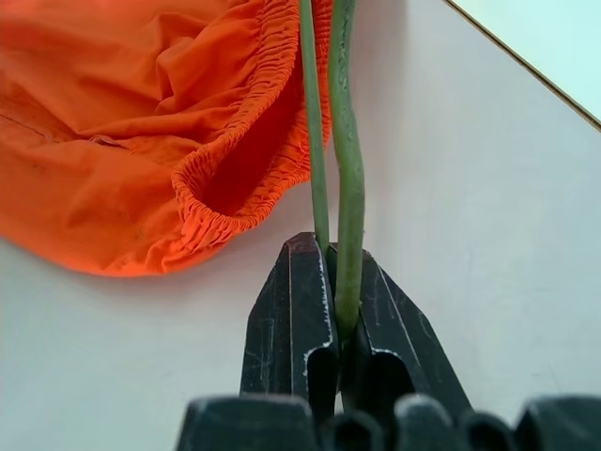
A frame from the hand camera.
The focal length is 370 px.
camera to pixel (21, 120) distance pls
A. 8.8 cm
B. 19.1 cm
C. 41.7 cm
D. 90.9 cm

B. 19.1 cm

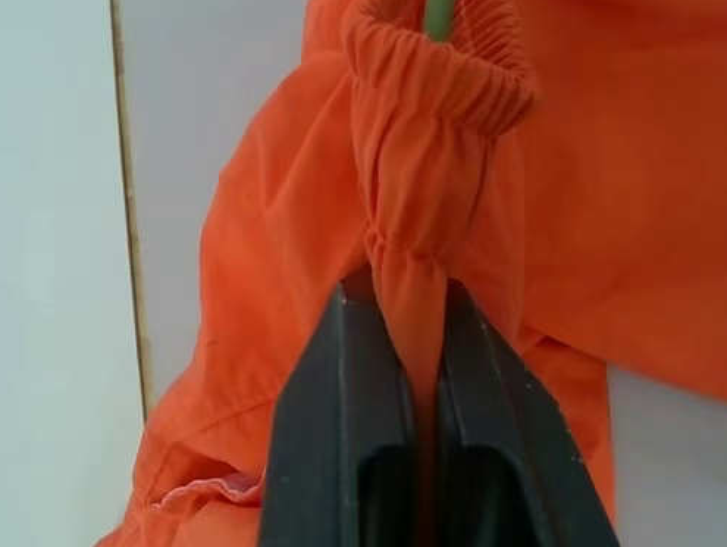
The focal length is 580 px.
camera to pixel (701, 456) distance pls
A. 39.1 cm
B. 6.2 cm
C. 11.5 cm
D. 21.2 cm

D. 21.2 cm

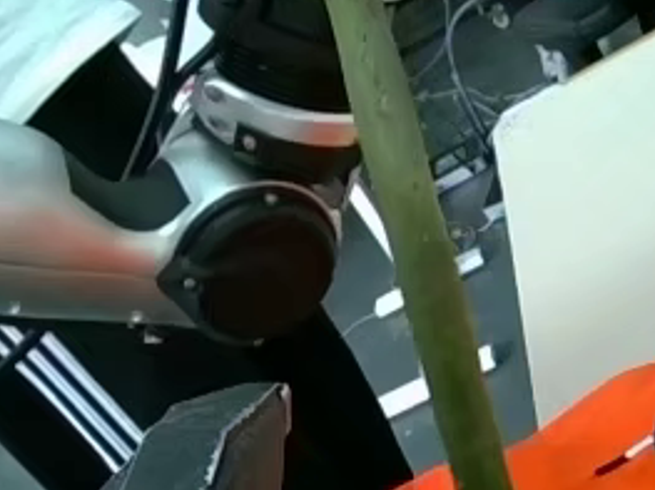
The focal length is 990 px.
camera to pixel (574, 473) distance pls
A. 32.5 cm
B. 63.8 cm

A. 32.5 cm

